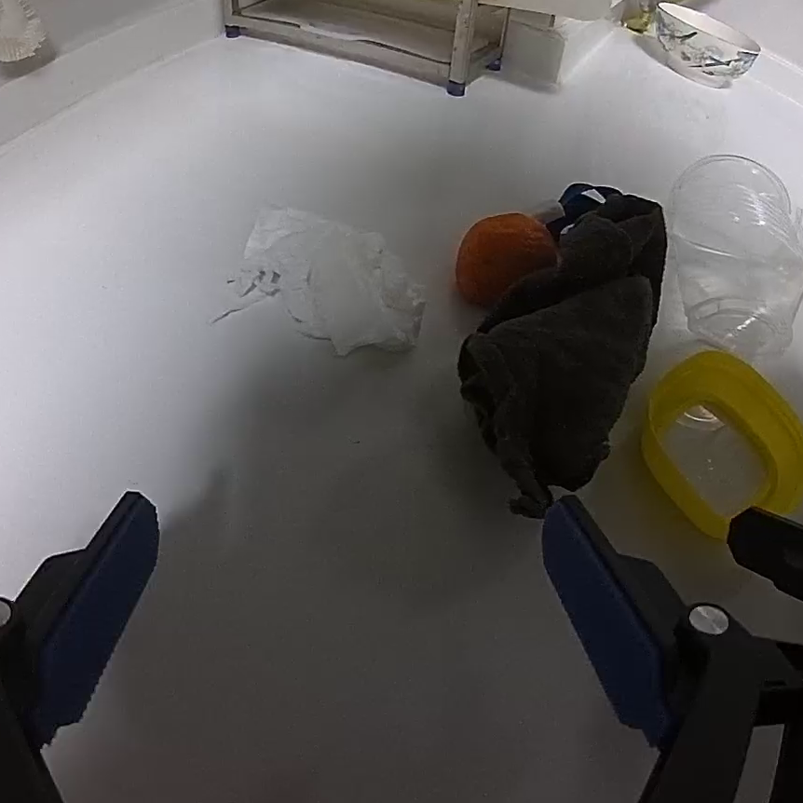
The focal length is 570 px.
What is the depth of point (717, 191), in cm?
22.4
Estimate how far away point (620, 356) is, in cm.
16.7
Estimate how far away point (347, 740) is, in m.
0.127
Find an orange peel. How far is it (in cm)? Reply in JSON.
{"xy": [503, 258], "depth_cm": 21.8}
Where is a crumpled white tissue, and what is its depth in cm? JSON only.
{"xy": [329, 284], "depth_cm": 20.9}
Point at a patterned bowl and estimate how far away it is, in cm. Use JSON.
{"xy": [711, 47], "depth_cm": 40.4}
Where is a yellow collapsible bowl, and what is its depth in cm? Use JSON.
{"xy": [729, 438], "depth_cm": 19.2}
